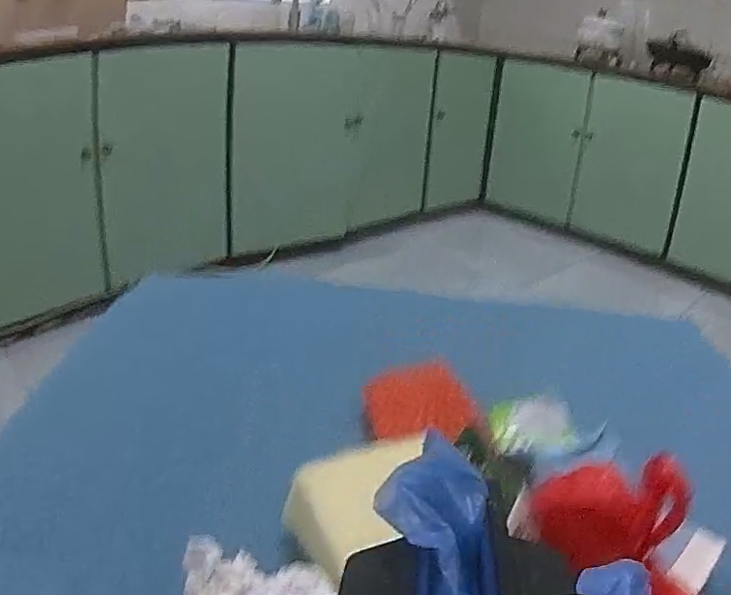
<question>how far away is the point at column 499, row 70 from the point at column 523, row 426
Answer in centimeters. A rough figure will do. Write numbers in words.</question>
<answer>Two hundred forty-four centimetres.</answer>
<question>how far away is the point at column 570, row 170 from the point at column 574, row 189
Answer in centimeters. A rough figure will do. Write numbers in words.</question>
<answer>Eight centimetres.</answer>
<question>how far away is the point at column 453, row 267 from the point at column 194, row 589
Answer in centimeters. A rough figure will do. Write numbers in words.</question>
<answer>One hundred eighty-nine centimetres.</answer>
